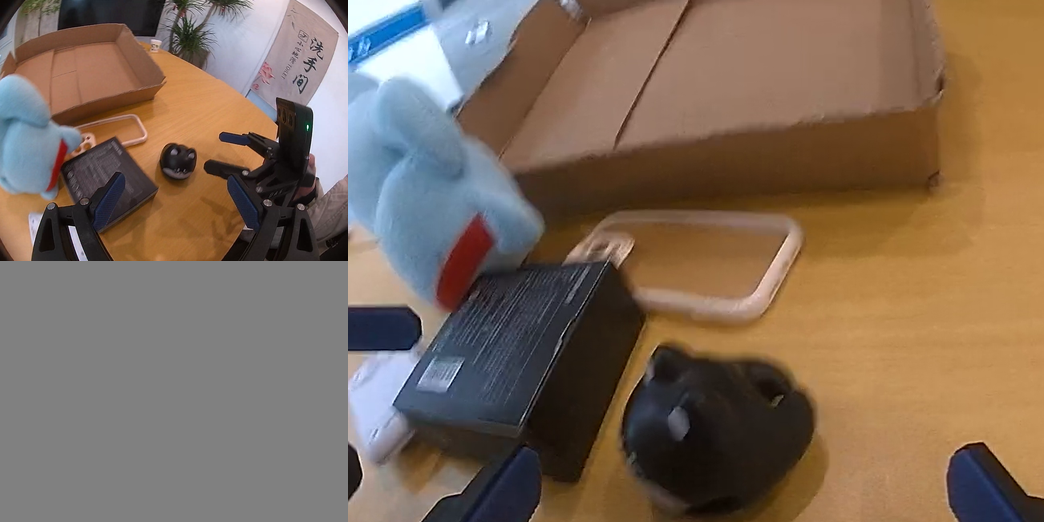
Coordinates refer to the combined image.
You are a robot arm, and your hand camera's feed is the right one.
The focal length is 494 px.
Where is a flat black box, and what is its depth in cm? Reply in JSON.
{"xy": [525, 346], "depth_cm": 20.5}
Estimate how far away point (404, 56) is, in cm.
130.2
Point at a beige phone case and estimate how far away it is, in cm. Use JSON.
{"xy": [714, 272], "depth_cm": 27.6}
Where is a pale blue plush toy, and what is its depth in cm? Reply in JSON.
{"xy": [425, 177], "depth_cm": 24.5}
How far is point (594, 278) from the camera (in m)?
0.23
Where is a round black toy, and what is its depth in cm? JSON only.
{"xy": [714, 425], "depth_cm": 14.1}
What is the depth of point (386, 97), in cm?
22.1
